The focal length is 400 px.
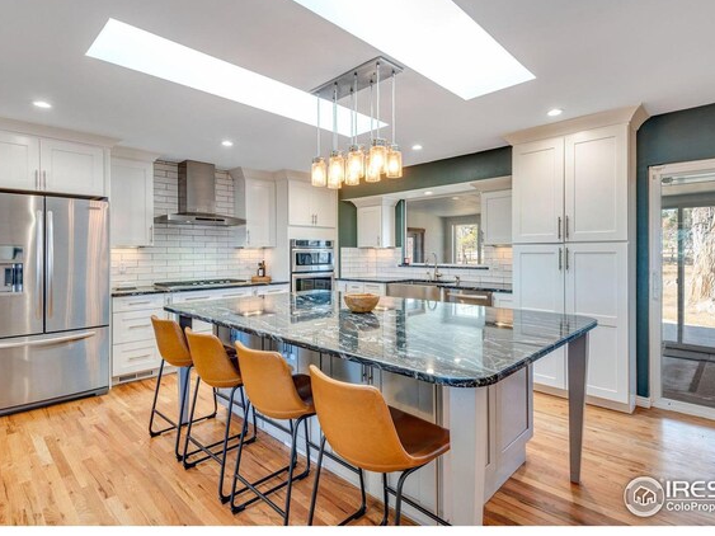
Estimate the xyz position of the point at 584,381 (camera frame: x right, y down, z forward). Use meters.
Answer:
(1.22, 0.61, 2.10)

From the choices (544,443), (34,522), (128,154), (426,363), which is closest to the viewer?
(426,363)

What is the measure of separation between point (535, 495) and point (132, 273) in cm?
453

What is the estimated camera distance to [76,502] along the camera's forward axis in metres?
2.13

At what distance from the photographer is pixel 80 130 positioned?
3.63 meters

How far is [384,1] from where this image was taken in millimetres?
2129

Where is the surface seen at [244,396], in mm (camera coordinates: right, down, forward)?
(-759, 870, 2749)

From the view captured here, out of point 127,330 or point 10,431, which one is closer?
point 10,431

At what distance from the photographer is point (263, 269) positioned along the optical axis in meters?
5.78

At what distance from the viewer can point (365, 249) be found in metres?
6.14

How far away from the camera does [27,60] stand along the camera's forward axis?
2395mm

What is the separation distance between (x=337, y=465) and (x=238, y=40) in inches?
94.6

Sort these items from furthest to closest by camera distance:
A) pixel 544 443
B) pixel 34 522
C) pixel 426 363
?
pixel 544 443
pixel 34 522
pixel 426 363

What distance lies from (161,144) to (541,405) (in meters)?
4.33

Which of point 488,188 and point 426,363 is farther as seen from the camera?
point 488,188

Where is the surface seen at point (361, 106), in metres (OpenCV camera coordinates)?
(0.03, -1.23, 3.07)

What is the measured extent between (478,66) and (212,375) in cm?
260

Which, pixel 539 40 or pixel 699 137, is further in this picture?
pixel 699 137

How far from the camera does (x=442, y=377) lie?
1285mm

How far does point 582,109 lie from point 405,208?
3010 millimetres

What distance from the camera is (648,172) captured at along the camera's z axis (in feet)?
10.5

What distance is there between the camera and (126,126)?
3536 mm

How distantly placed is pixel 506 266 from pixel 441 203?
1.33m
